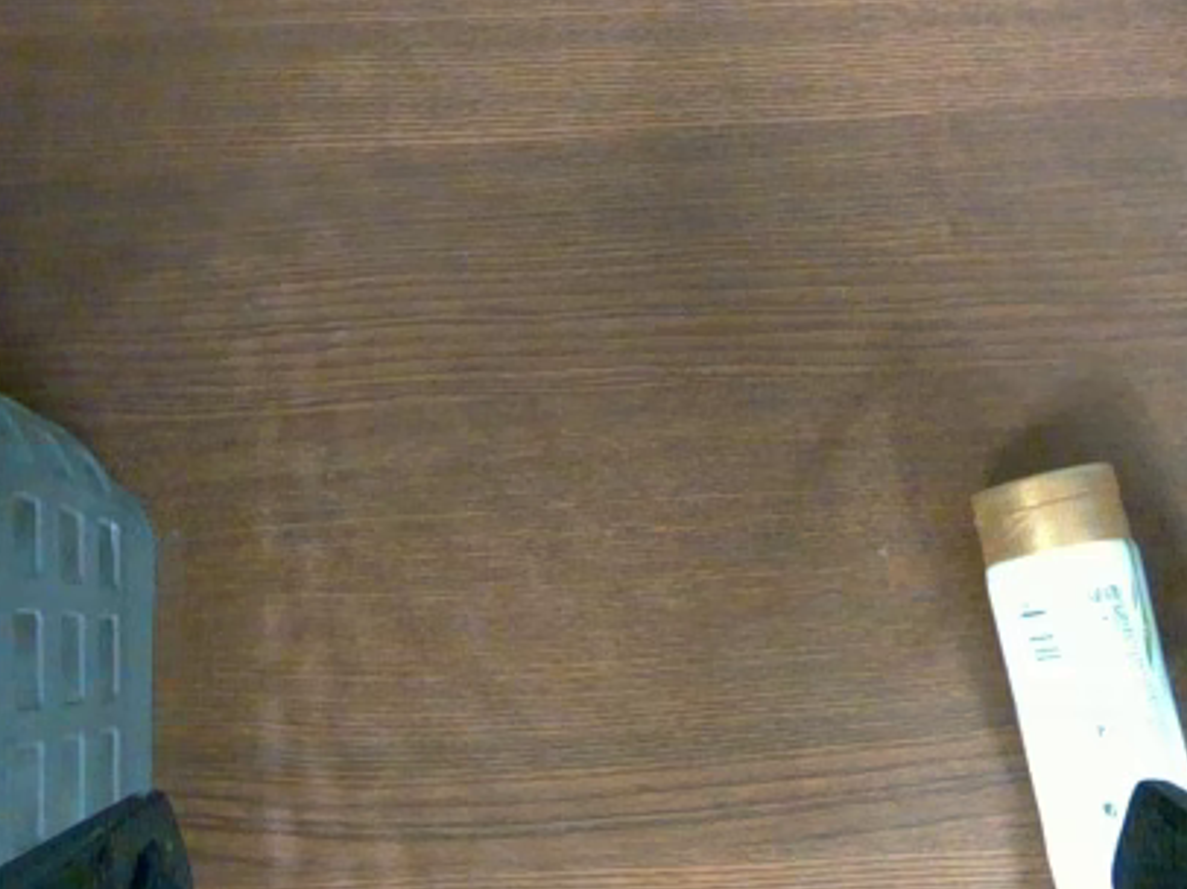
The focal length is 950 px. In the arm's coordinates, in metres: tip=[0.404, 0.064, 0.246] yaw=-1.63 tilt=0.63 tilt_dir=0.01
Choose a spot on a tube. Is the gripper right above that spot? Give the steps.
Tube: at (1068, 589)
Going straight down, the gripper lands at: (690, 717)
Error right in the image ≈ 0.123 m
Error up in the image ≈ 0.044 m
Image right, in the arm's axes = (cos(yaw), sin(yaw)) = (cos(-1.63), sin(-1.63)) = (-0.059, -0.998)
Image up, in the arm's axes = (-sin(yaw), cos(yaw)) = (0.998, -0.059)
Move = error right * image right + error up * image up = 0.123 * (-0.059, -0.998) + 0.044 * (0.998, -0.059) = (0.037, -0.125) m
Target = tip + move = (0.404, 0.064) + (0.037, -0.125) = (0.441, -0.061) m
Length of the move = sqrt(0.037^2 + (-0.125)^2) = 0.130 m
Lined up (within 0.02 m)? 0.130 >= 0.02, so no
